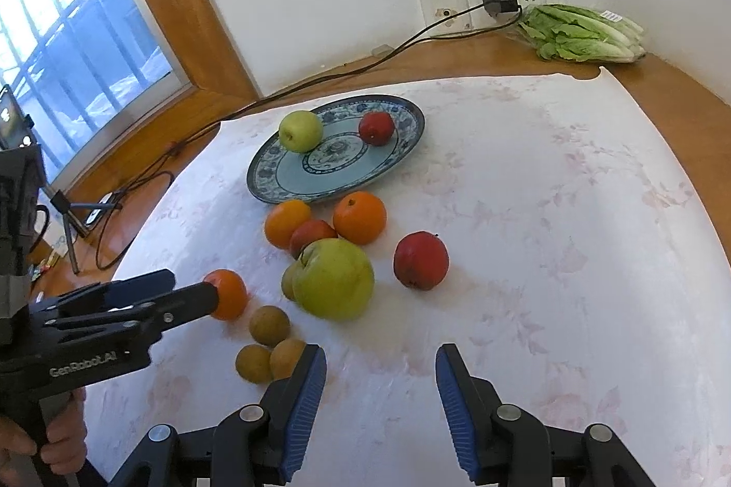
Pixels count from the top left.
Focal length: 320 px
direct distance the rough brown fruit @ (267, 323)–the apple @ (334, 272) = 5.6 centimeters.
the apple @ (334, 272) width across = 4.2 centimeters.
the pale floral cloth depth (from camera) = 15.5 centimeters.
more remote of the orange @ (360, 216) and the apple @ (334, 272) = The orange.
